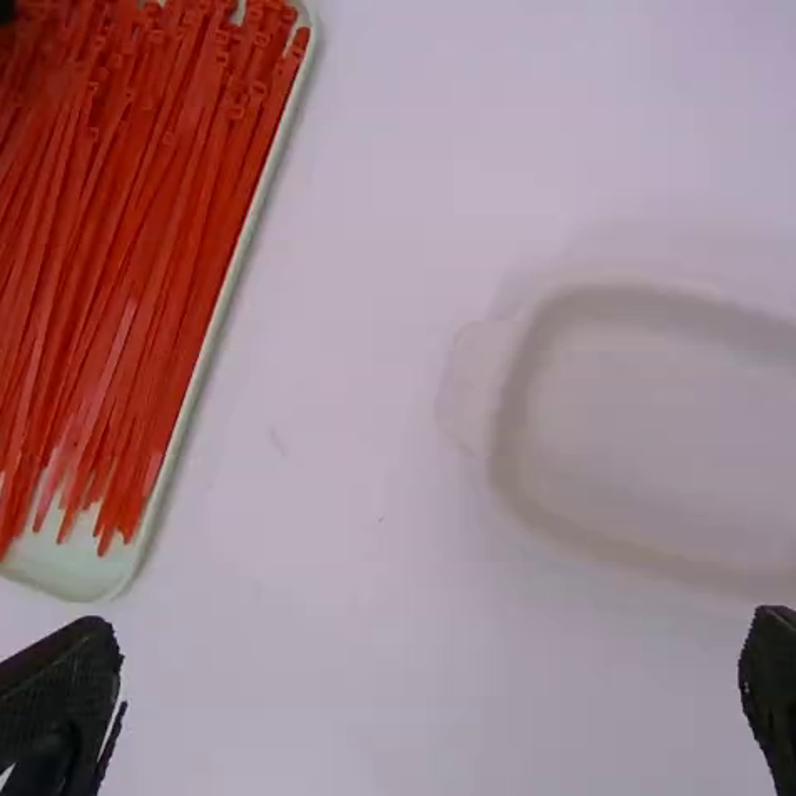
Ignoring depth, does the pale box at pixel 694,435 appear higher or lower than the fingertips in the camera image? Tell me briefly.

The pale box at pixel 694,435 is higher in the camera image.

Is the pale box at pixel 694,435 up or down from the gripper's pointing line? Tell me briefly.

You'd move down.

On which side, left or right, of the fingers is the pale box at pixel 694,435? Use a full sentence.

To reach the pale box at pixel 694,435, the hand has to go right.

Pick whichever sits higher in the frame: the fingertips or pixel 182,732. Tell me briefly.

The fingertips are higher in the frame.

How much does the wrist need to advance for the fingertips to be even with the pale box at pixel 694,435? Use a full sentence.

Along the tool axis, the pale box at pixel 694,435 sits beyond the tool tip by 9.0 in.

